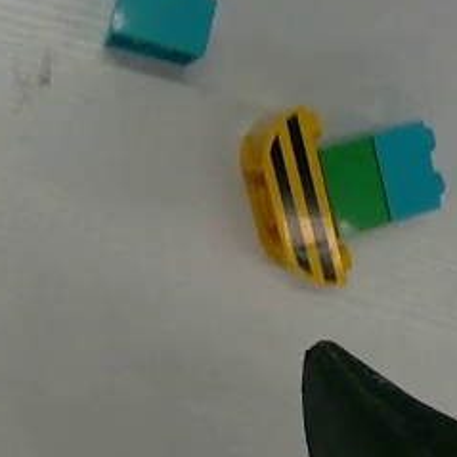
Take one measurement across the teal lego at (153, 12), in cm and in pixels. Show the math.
Real size ~ 3.1 cm
Edges: (116, 3), (211, 27)
Apparent size = sqrt((211 - 116)**2 + (27 - 3)**2) = 98 px
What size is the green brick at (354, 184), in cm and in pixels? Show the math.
Real size ~ 3.1 cm
Edges: (345, 143), (364, 231)
Apparent size = sqrt((364 - 345)**2 + (231 - 143)**2) = 90 px
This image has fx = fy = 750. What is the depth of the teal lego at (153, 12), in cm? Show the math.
Depth = focal length * real size / apparent size = 750 * 3.1 / 98 = 23.7 cm
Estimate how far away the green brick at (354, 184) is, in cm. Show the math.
Depth = focal length * real size / apparent size = 750 * 3.1 / 90 = 25.8 cm
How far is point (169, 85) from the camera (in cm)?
27.0
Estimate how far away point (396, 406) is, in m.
0.10
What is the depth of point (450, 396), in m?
0.30
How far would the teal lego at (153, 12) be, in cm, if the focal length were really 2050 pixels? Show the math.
Depth = focal length * real size / apparent size = 2050 * 3.1 / 98 = 64.8 cm
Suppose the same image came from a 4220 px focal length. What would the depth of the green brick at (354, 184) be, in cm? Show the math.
Depth = focal length * real size / apparent size = 4220 * 3.1 / 90 = 145.4 cm
